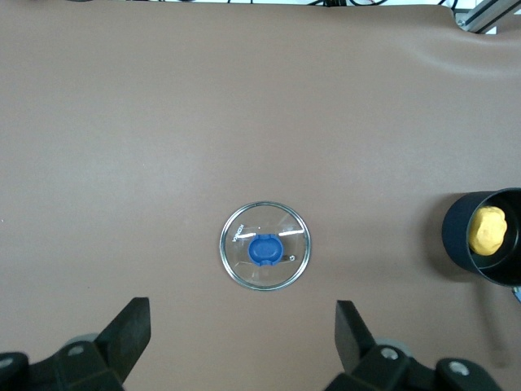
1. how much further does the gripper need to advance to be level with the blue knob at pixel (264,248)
0.38 meters
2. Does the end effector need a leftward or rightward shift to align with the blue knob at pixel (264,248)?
right
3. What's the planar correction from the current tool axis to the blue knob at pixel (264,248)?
0.01 meters right, then 0.06 meters down
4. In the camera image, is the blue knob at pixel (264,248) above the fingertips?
yes
